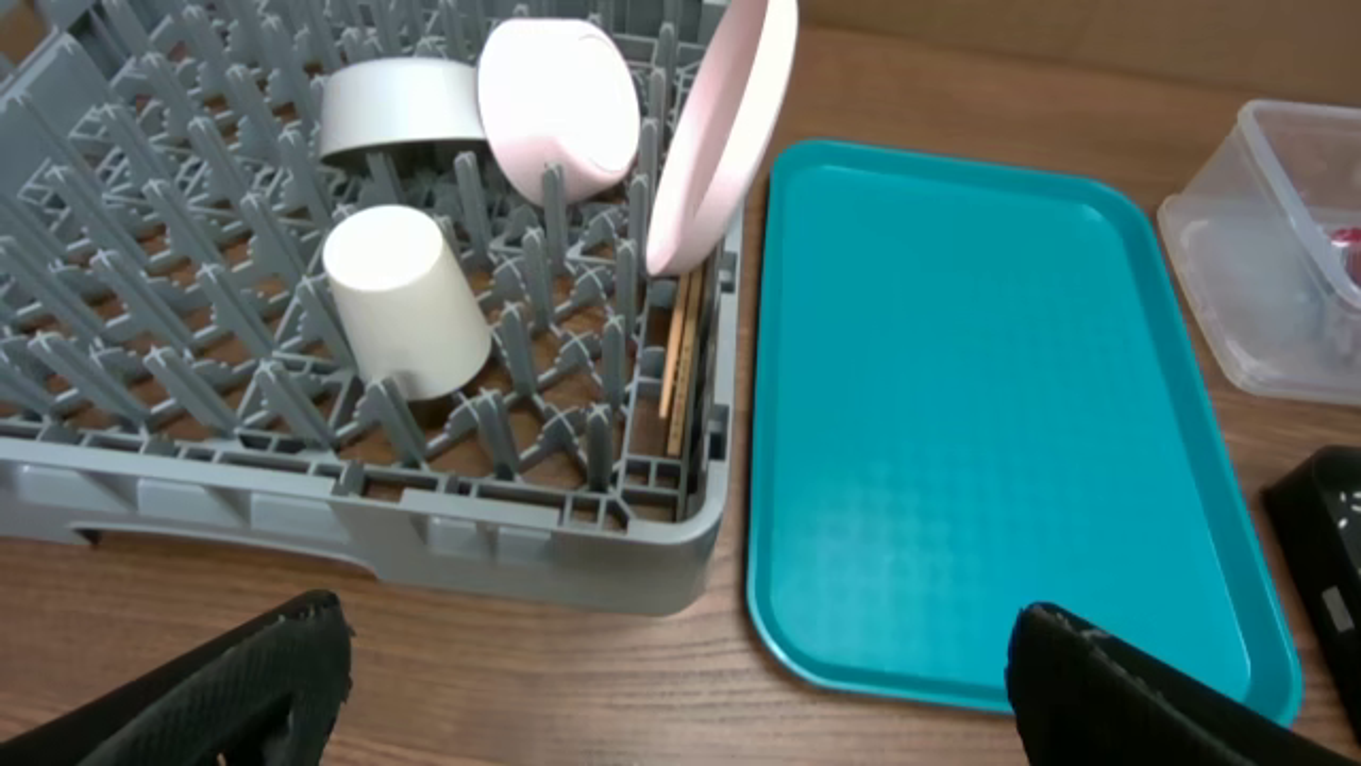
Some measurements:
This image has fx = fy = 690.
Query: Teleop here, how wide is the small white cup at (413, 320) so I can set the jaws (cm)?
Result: 6.3 cm.
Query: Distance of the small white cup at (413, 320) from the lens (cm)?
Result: 34.1 cm.
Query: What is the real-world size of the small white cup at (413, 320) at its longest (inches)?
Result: 4.0 in.
